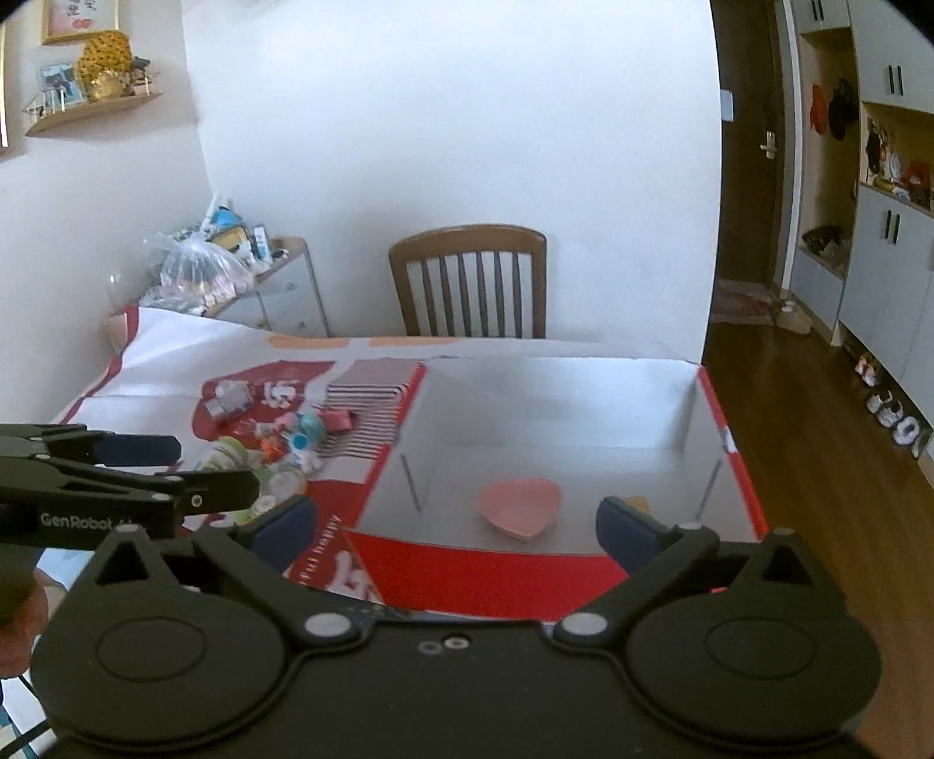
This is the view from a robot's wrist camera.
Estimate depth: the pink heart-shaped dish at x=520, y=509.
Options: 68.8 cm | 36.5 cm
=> 36.5 cm
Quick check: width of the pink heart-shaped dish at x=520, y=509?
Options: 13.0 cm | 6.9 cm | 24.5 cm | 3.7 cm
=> 6.9 cm
